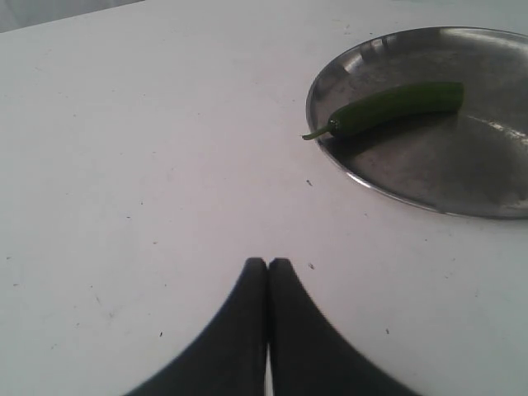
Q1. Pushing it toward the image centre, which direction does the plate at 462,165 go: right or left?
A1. left

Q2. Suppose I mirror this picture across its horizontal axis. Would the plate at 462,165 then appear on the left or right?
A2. right

